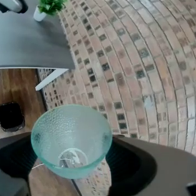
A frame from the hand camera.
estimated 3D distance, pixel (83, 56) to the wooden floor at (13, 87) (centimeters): 95.1
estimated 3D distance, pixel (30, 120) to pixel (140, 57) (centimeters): 125.2
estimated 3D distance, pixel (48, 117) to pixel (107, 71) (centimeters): 51.4
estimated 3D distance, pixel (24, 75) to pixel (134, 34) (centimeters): 127.7
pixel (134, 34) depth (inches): 16.3
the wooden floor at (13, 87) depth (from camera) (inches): 26.9
